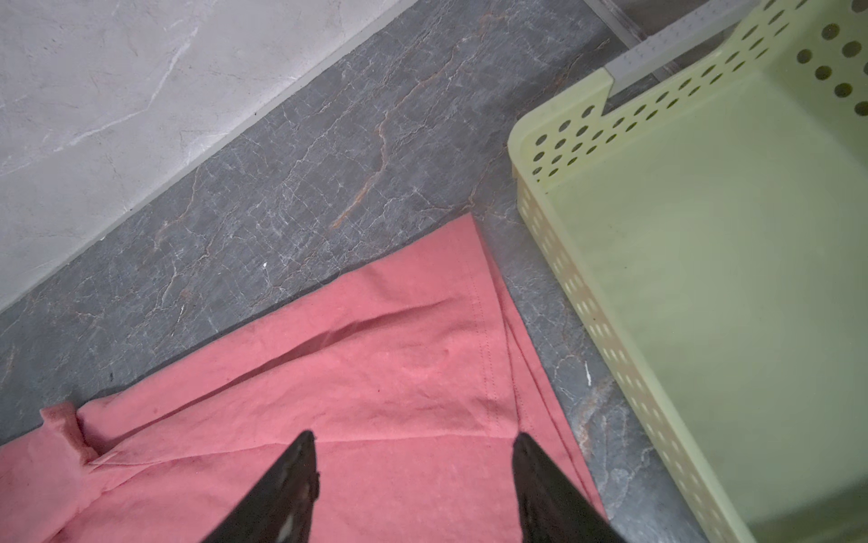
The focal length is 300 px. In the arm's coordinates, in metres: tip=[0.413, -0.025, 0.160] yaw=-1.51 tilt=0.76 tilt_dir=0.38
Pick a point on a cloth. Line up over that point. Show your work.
Cloth: pixel (396, 363)
Spot straight below the gripper: (468, 390)
Offset right in the image ≈ -0.059 m
Offset up in the image ≈ 0.020 m
Image right, in the arm's axes = (cos(yaw), sin(yaw)) = (cos(-1.51), sin(-1.51)) = (0.061, -0.998)
Image up, in the arm's axes = (-sin(yaw), cos(yaw)) = (0.998, 0.061)
Move = offset right × image right + offset up × image up = -0.059 × (0.061, -0.998) + 0.020 × (0.998, 0.061) = (0.016, 0.060) m
Goal = tip + move = (0.413, -0.025) + (0.016, 0.060) = (0.429, 0.035) m
Distance to move = √(0.016² + 0.060²) = 0.062 m
Lined up before moving (within 0.02 m)? 0.062 ≥ 0.02, so no
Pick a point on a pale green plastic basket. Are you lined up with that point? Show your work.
Pale green plastic basket: pixel (694, 198)
Spot straight below the gripper: (468, 390)
Offset right in the image ≈ 0.164 m
Offset up in the image ≈ 0.123 m
Image right, in the arm's axes = (cos(yaw), sin(yaw)) = (cos(-1.51), sin(-1.51)) = (0.061, -0.998)
Image up, in the arm's axes = (-sin(yaw), cos(yaw)) = (0.998, 0.061)
Move = offset right × image right + offset up × image up = 0.164 × (0.061, -0.998) + 0.123 × (0.998, 0.061) = (0.133, -0.156) m
Goal = tip + move = (0.413, -0.025) + (0.133, -0.156) = (0.546, -0.181) m
Distance to move = √(0.133² + (-0.156)²) = 0.205 m
Lined up (within 0.02 m)? 0.205 ≥ 0.02, so no
